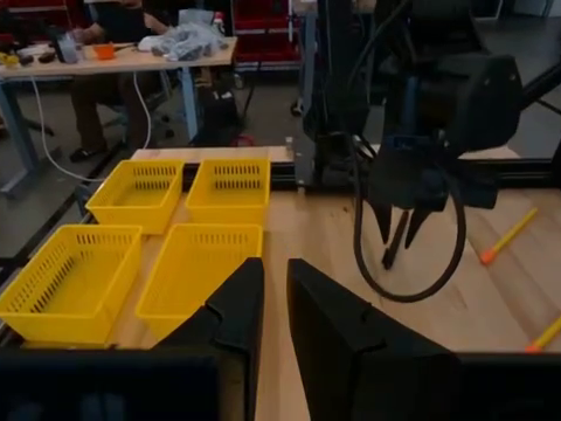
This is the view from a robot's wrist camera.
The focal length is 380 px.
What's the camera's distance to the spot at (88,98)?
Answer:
Approximately 2.37 m.
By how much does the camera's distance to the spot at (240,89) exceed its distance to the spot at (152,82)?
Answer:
Approximately 1.32 m.
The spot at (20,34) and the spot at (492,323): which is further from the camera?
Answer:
The spot at (20,34).
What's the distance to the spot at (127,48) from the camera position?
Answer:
Approximately 2.16 m.
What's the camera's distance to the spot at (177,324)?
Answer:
Approximately 0.34 m.
